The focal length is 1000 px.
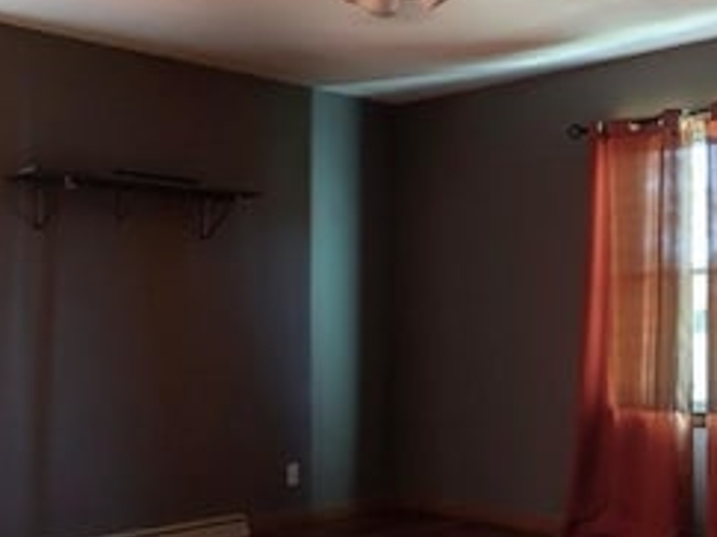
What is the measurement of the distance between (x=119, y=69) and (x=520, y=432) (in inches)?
112

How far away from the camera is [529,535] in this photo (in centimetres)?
528

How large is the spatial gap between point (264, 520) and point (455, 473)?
1.17 metres

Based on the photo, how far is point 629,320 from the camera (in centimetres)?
488

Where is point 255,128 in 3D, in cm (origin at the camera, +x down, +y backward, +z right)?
(-75, -541, -56)

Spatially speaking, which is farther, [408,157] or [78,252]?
[408,157]

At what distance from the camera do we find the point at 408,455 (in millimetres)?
6011

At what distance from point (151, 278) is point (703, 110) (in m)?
2.74

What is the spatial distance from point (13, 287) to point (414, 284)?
2.43m

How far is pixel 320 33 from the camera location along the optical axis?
460 centimetres

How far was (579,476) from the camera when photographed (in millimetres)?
5009

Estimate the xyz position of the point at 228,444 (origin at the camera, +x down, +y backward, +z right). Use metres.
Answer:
(0.92, -5.19, -0.68)

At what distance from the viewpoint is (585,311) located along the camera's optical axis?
507 cm

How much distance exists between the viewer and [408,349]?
602 cm

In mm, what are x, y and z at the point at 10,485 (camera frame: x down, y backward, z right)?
(962, -4403, -1543)

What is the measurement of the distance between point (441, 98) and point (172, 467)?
2622 mm

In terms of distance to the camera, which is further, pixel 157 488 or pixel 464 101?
pixel 464 101

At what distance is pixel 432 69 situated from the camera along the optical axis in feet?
17.3

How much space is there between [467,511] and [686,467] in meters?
1.44

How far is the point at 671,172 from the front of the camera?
4712mm

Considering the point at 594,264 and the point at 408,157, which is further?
the point at 408,157
